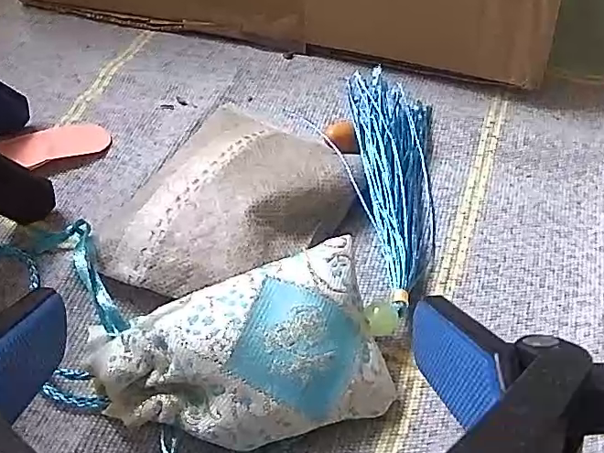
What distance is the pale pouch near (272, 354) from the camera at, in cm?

~15.1 cm

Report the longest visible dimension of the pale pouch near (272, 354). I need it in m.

~0.064 m

